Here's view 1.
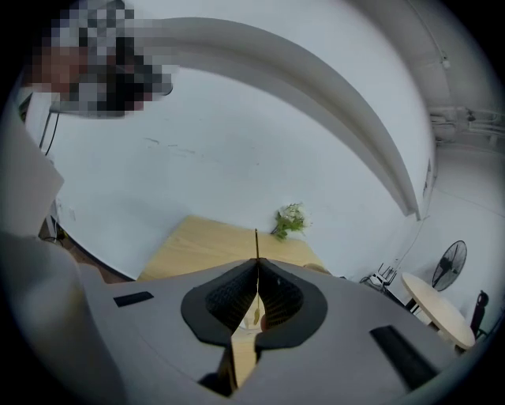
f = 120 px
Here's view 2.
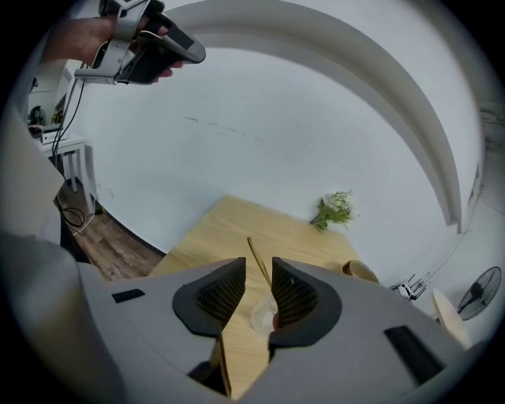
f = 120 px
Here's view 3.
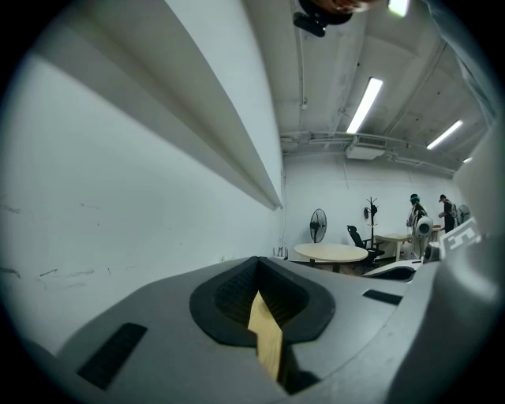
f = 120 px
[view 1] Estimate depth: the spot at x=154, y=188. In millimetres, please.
432 millimeters

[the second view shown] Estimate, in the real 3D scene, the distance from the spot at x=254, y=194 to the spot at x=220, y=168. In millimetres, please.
177 millimeters

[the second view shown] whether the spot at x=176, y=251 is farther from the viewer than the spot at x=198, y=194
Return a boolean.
false

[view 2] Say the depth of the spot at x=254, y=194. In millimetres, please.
495 millimeters

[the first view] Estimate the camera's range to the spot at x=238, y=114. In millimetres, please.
412 millimeters

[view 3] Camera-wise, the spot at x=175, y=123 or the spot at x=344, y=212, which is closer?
the spot at x=175, y=123

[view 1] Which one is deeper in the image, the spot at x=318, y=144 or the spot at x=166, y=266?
the spot at x=318, y=144

